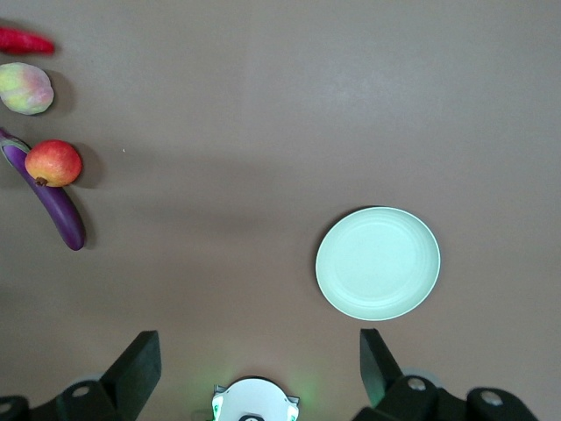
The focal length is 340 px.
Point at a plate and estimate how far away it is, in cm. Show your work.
Pixel: (379, 256)
Edge pixels: (316, 264), (439, 264)
Apparent span = 439 − 316 = 123 px
Real span ≈ 22.4 cm
Depth = focal length × real span ÷ apparent span = 340 × 22.4 ÷ 123 = 61.9 cm
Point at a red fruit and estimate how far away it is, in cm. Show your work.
Pixel: (53, 162)
Edge pixels: (34, 178), (73, 148)
Apparent span = √((73 − 34)² + (178 − 148)²) = 49 px
Real span ≈ 7.9 cm
Depth = focal length × real span ÷ apparent span = 340 × 7.9 ÷ 49 = 54.8 cm
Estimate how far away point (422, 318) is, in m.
0.663
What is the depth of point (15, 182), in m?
0.635
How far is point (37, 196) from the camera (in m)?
0.639
